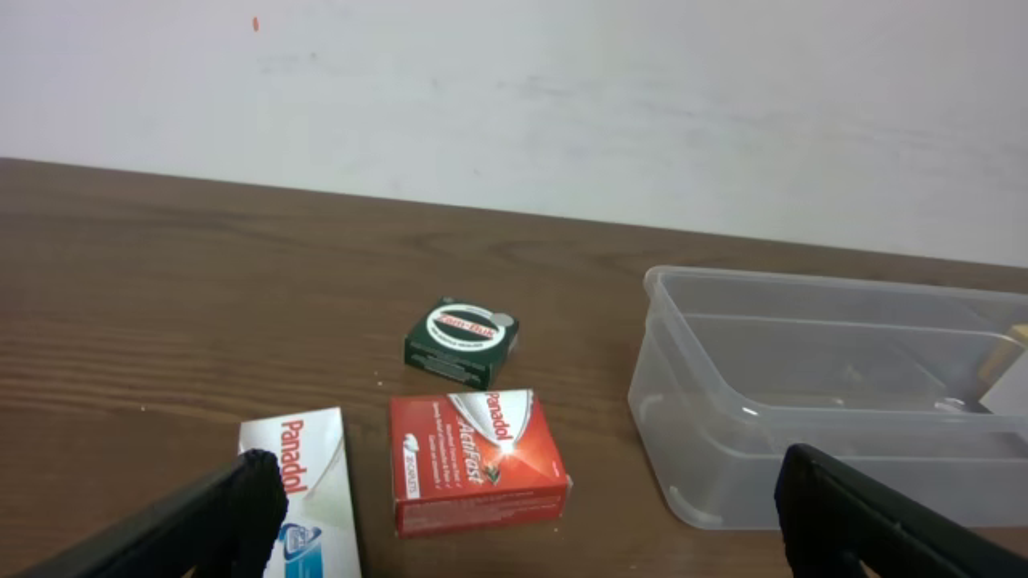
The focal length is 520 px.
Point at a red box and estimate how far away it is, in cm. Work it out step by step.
Pixel: (479, 476)
Opposite edges: (393, 467), (558, 454)
Apparent span = √((558 - 393)² + (467 - 454)²) = 166 px
True span ≈ 8.5 cm
Distance = focal length × true span / apparent span = 520 × 8.5 / 166 = 26.6 cm
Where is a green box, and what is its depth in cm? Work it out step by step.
Pixel: (461, 339)
Opposite edges: (415, 324), (506, 356)
Apparent span = √((506 - 415)² + (356 - 324)²) = 96 px
True span ≈ 6.8 cm
Distance = focal length × true span / apparent span = 520 × 6.8 / 96 = 36.8 cm
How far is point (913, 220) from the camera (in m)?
0.658
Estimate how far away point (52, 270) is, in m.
0.403
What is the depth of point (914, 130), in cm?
59.5
